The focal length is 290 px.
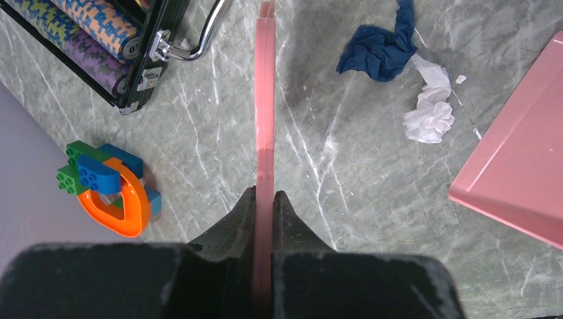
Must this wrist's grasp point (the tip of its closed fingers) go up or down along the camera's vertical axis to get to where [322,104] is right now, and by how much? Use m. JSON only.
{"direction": "up", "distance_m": 0.071}

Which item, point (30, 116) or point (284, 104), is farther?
point (30, 116)

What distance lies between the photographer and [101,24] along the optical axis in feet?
0.887

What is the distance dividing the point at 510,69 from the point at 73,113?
0.517 metres

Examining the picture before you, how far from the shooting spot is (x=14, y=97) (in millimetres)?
460

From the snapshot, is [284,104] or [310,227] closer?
[284,104]

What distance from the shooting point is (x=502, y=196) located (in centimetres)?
24.6

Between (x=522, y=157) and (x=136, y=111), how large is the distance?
0.384m

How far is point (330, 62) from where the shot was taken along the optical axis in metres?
0.254

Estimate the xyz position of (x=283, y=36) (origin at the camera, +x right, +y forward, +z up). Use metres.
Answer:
(0.002, 0.258, 0.113)

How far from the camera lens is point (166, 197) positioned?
419 mm

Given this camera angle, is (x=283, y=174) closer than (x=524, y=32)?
No

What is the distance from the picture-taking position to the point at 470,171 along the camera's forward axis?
249 millimetres

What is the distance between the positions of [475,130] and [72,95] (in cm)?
48.7

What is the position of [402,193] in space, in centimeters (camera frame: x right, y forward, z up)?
(12.0, 28.2, -3.1)

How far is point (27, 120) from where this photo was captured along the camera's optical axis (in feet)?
1.547

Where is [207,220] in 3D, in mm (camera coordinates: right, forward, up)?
(-105, 409, -85)

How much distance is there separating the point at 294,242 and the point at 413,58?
20.0cm

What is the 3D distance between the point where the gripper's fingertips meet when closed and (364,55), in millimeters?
145

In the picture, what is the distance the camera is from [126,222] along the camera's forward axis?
419 mm

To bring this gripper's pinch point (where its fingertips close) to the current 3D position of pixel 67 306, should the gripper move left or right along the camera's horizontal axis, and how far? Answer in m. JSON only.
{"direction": "left", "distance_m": 0.017}

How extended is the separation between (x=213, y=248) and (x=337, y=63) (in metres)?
0.218

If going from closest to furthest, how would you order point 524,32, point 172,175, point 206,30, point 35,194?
point 524,32 < point 206,30 < point 172,175 < point 35,194

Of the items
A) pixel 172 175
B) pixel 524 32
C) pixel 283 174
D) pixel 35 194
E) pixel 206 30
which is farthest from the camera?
pixel 35 194

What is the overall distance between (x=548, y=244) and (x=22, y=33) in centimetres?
64.7

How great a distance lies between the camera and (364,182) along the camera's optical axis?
0.957ft

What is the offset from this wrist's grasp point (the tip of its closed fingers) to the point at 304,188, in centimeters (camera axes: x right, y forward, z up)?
(3.3, 17.3, -1.3)
